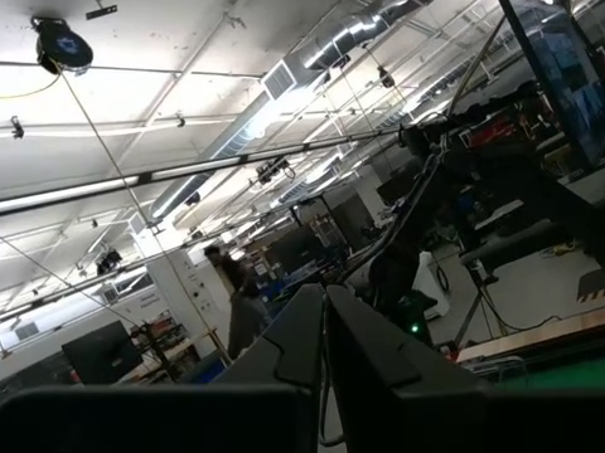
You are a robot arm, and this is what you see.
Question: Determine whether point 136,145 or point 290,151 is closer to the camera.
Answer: The nearer one is point 136,145.

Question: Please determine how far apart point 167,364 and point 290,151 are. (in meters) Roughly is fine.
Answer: About 2.8 m apart.

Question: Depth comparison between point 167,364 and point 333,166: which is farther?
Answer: Point 333,166 is the farther one.

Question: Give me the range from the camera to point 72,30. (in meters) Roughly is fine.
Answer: Somewhere near 2.2 m.

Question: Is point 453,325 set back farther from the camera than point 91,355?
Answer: Yes

